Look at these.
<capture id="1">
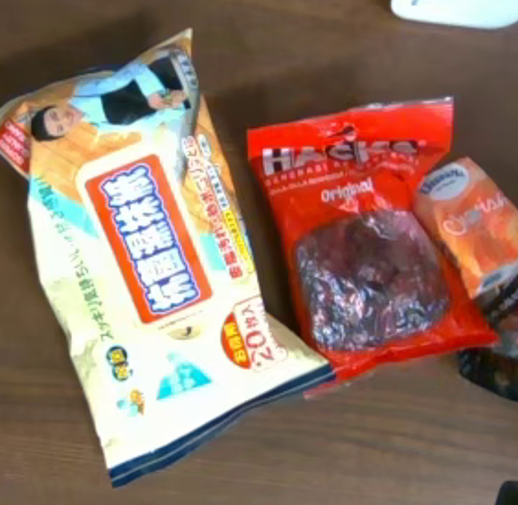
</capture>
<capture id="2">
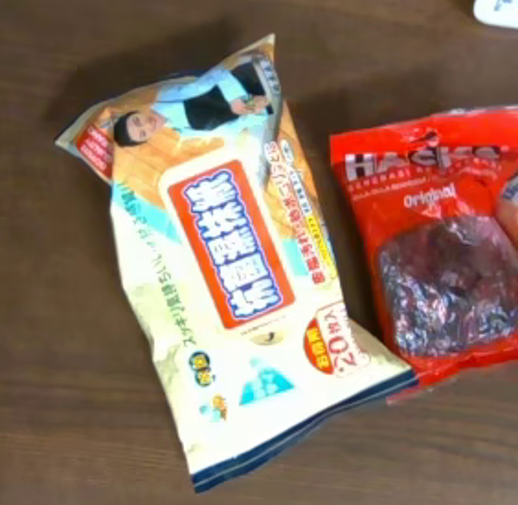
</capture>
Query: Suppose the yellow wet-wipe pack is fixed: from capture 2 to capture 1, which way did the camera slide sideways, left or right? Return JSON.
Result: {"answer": "right"}
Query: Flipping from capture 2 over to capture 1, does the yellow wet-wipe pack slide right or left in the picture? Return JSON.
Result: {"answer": "left"}
